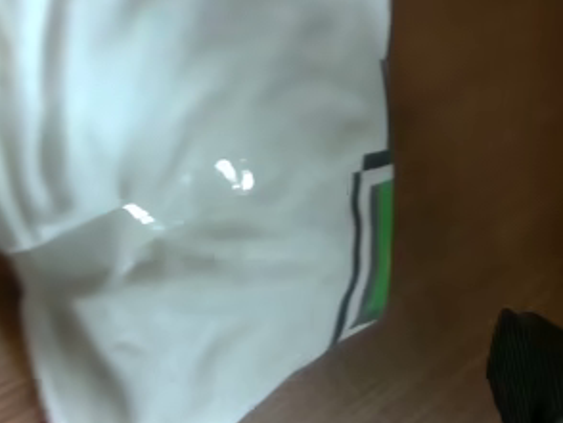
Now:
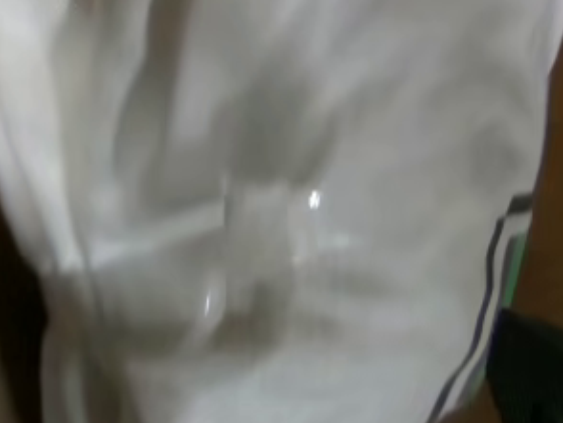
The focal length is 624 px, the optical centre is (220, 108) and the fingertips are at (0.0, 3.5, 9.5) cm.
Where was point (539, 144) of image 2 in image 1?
[382, 115]
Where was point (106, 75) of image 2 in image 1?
[20, 123]
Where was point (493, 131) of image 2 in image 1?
[329, 111]
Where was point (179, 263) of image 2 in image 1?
[95, 232]
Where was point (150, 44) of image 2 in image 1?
[45, 102]
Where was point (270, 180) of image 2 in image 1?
[148, 171]
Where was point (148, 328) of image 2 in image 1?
[82, 276]
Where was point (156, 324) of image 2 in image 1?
[87, 273]
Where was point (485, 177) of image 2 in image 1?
[330, 144]
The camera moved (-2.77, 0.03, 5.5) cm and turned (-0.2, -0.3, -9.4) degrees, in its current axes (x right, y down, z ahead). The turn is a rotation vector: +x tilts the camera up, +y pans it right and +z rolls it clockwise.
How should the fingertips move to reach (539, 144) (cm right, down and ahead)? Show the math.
In image 1: (382, 115)
Lens distortion: small
Corrected for the turn = (382, 115) rotated by (0.2, 0.3, 9.4) degrees = (382, 140)
Shift in x = 382 − 539 = -157 px
Pixels from centre = 382 − 220 = 162 px
Depth = (focal length × move right − pixels from centre × move ahead) ÷ shift = (624 × (-2.77) − 162 × 5.5) ÷ (-157) = (-1728.48 − 891) ÷ (-157) = -2619.48 ÷ (-157) = 16.7 cm
Right of the camera = (x − centre x) × depth ÷ focal length = (539 − 220) × 16.7 ÷ 624 = 8.5 cm
Down from the camera = (y − centre y) × depth ÷ focal length = (144 − 108) × 16.7 ÷ 624 = 1.0 cm
From the fingertips = (right, down, depth) − fingertips = (8.5, 1.0, 16.7) − (0.0, 3.5, 9.5) = (8.5, -2.5, 7.2) cm
If I closed now, would that point be between the fingertips? no
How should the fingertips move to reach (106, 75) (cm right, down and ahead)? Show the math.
In image 1: (20, 123)
Lens distortion: small
Corrected for the turn = (20, 123) rotated by (0.2, 0.3, 9.4) degrees = (24, 88)
Shift in x = 24 − 106 = -82 px
Pixels from centre = 24 − 220 = -196 px
Depth = (focal length × move right − pixels from centre × move ahead) ÷ shift = (624 × (-2.77) − (-196) × 5.5) ÷ (-82) = (-1728.48 − (-1078)) ÷ (-82) = -650.48 ÷ (-82) = 7.9 cm
Right of the camera = (x − centre x) × depth ÷ focal length = (106 − 220) × 7.9 ÷ 624 = -1.4 cm
Down from the camera = (y − centre y) × depth ÷ focal length = (75 − 108) × 7.9 ÷ 624 = -0.4 cm
From the fingertips = (right, down, depth) − fingertips = (-1.4, -0.4, 7.9) − (0.0, 3.5, 9.5) = (-1.4, -3.9, -1.6) cm
If I closed now, would that point be between the fingertips? no
